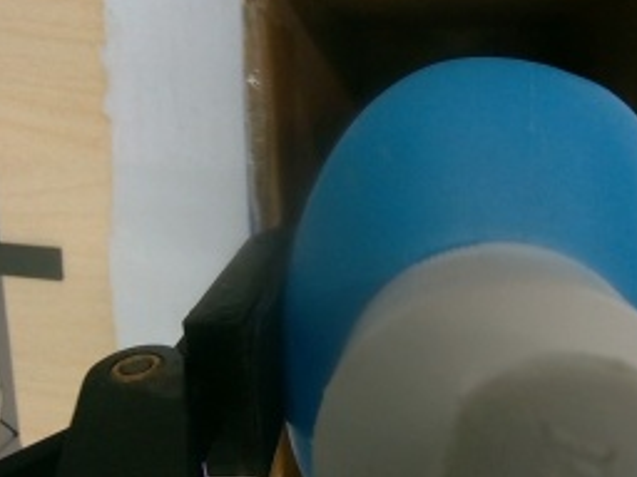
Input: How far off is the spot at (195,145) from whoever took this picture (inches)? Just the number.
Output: 12.1
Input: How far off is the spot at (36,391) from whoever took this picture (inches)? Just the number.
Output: 15.1
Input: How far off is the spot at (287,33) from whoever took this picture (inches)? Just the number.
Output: 5.3
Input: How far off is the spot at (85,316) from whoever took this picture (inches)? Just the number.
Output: 14.2
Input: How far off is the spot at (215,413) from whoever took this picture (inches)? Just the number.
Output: 3.0
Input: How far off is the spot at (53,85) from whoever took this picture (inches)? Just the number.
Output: 12.9
